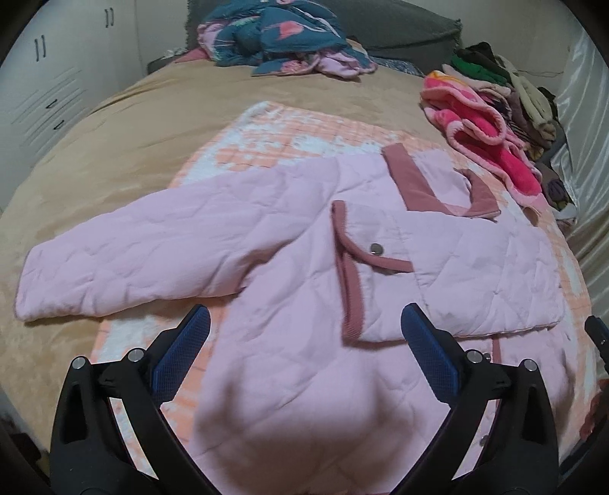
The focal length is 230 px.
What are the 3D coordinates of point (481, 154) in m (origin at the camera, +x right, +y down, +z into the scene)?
(0.519, -0.258, 0.504)

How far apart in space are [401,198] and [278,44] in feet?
2.88

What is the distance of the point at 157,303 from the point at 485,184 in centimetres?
56.2

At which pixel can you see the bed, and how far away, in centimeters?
(152, 114), 51.6 centimeters

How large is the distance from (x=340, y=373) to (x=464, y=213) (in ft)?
1.02

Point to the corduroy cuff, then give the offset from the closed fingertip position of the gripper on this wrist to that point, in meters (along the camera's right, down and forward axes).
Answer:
(350, 293), offset (0.038, 0.007, 0.054)

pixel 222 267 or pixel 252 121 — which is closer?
pixel 222 267

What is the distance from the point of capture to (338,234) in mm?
216

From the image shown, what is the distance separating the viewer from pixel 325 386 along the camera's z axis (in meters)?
0.16

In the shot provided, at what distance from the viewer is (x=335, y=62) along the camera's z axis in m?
0.73

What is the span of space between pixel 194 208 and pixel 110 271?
12.3 centimetres

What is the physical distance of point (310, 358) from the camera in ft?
0.58

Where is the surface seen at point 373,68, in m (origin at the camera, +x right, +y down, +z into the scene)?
(0.371, -0.930, 0.958)

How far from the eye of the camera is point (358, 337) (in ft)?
0.56

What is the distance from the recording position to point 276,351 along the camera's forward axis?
0.574 ft

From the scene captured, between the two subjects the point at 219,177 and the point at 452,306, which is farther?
the point at 219,177

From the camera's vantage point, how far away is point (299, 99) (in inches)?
22.93

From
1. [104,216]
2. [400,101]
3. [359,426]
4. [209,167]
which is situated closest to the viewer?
[359,426]

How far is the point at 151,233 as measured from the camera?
219 mm
